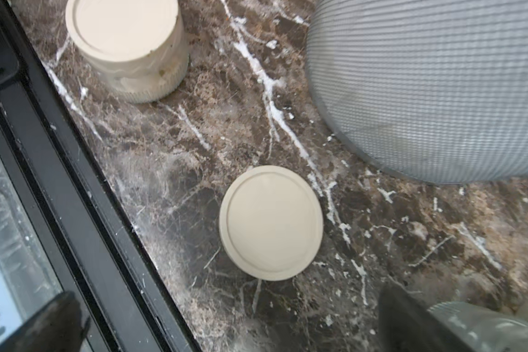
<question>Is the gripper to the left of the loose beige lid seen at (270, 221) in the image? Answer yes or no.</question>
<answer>Yes</answer>
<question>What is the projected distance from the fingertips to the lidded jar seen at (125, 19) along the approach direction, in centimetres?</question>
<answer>The lidded jar seen at (125, 19) is 16.3 centimetres ahead.</answer>
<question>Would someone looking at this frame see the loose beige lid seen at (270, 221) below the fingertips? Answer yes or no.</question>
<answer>No.</answer>
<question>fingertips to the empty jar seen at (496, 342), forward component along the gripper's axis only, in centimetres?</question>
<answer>Estimated 4.8 centimetres.</answer>
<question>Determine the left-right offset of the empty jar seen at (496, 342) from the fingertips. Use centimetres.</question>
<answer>15.5 centimetres right or so.</answer>
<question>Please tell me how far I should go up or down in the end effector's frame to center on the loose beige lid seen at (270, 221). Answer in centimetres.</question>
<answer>In gripper coordinates, the vertical correction needed to align with the loose beige lid seen at (270, 221) is 7.4 centimetres down.</answer>
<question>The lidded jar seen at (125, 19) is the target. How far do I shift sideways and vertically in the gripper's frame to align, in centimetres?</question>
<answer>The sideways and vertical offset from the gripper's axis to the lidded jar seen at (125, 19) is 7.6 centimetres left and 5.7 centimetres up.</answer>
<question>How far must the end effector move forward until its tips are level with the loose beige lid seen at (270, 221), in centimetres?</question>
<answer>About 11.8 centimetres.</answer>
